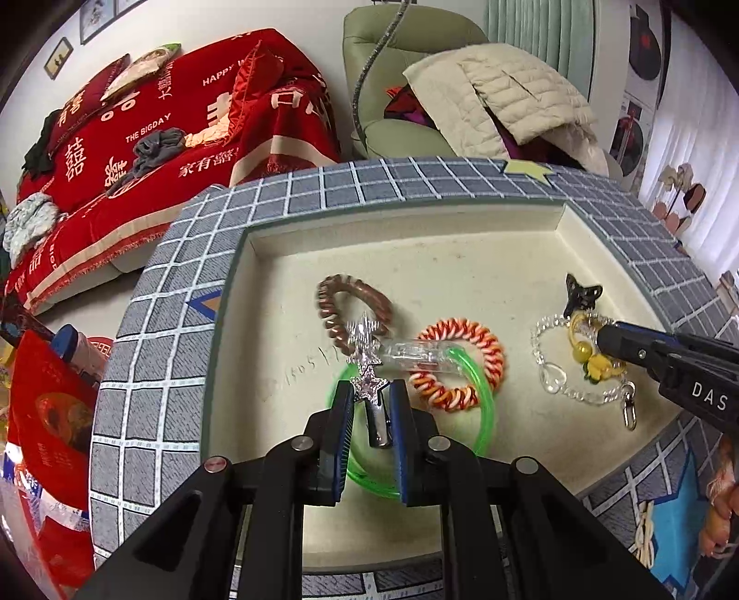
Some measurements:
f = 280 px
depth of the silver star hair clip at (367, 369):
13 cm.
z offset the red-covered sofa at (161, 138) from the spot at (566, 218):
57 cm.
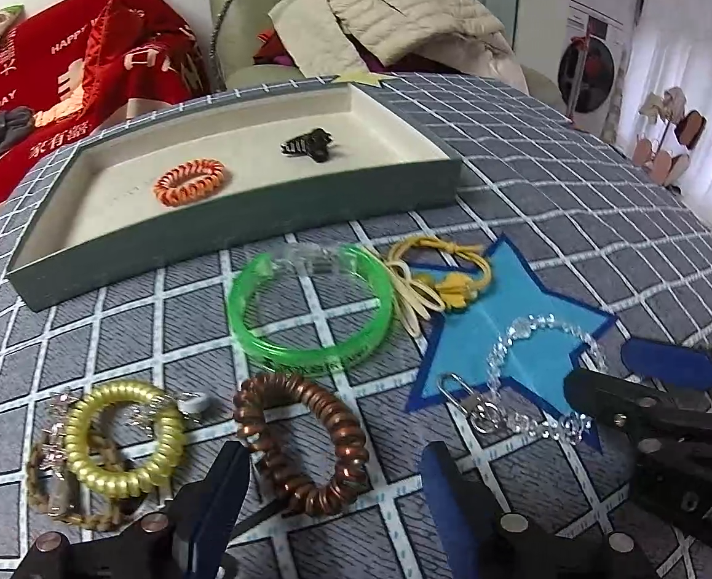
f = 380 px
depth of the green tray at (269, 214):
20 cm.
